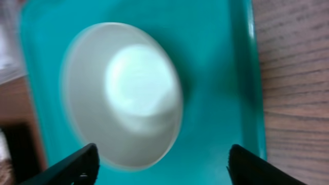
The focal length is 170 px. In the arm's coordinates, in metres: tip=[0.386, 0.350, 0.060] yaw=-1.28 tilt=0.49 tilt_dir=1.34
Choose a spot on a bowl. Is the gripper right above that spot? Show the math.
Bowl: pixel (123, 92)
Where the gripper would land: (193, 118)
Error right in the image ≈ -0.070 m
Error up in the image ≈ 0.019 m
Image right, in the arm's axes = (cos(yaw), sin(yaw)) = (cos(-1.28), sin(-1.28)) = (0.287, -0.958)
Image up, in the arm's axes = (-sin(yaw), cos(yaw)) = (0.958, 0.287)
Move = error right × image right + error up × image up = -0.070 × (0.287, -0.958) + 0.019 × (0.958, 0.287) = (-0.002, 0.073) m
New position = tip + move = (0.386, 0.350) + (-0.002, 0.073) = (0.384, 0.423) m
Length of the move = √((-0.002)² + 0.073²) = 0.073 m
Lined up (within 0.02 m)? 0.073 ≥ 0.02, so no
